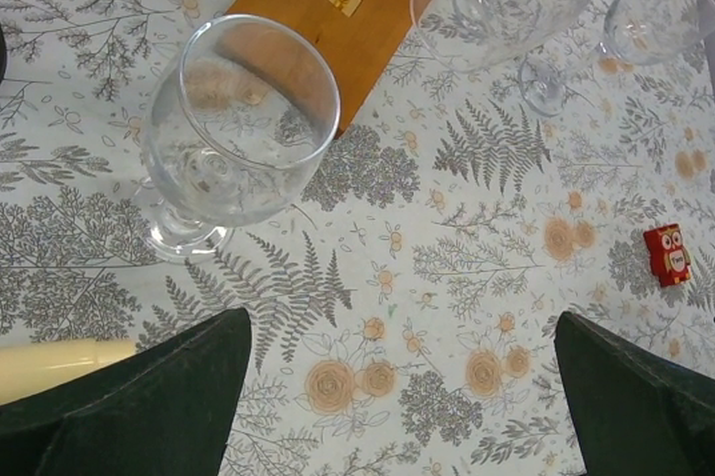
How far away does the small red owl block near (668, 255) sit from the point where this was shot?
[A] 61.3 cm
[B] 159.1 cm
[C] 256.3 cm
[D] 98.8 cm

[A]

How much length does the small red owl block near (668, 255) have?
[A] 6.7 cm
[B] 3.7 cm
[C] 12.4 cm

[A]

